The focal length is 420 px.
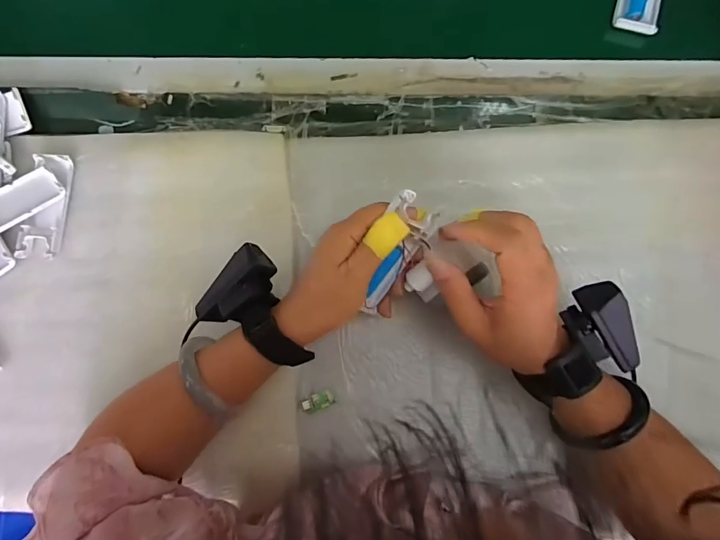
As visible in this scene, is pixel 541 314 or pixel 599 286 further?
pixel 599 286

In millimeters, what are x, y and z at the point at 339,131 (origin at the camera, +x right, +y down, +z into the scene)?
(-22, -139, 421)

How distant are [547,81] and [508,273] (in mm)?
264

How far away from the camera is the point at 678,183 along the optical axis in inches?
16.89

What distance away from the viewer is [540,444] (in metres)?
0.385

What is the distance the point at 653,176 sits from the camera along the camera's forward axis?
0.427 m

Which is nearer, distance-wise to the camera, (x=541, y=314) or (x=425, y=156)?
(x=541, y=314)

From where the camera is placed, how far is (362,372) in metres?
0.383

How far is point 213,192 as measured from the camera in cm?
39.1

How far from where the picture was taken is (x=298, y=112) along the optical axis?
423 mm

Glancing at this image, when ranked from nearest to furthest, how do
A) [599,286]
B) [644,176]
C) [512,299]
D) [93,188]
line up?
[512,299], [599,286], [93,188], [644,176]

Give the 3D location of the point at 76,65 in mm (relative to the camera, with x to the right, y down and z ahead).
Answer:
(-304, -219, 418)

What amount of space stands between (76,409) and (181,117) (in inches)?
11.81

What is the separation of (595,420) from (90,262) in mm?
453

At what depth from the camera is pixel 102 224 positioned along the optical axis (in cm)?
38.2

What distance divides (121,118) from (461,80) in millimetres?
350

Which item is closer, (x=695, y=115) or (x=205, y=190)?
(x=205, y=190)

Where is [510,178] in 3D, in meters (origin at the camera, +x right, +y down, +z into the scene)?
(0.140, -0.087, 0.418)

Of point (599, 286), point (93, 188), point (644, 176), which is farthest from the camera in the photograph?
point (644, 176)

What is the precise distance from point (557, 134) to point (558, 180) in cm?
4.8

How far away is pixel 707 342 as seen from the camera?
0.402 meters

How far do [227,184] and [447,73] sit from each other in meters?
0.250

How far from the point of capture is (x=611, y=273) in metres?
0.412
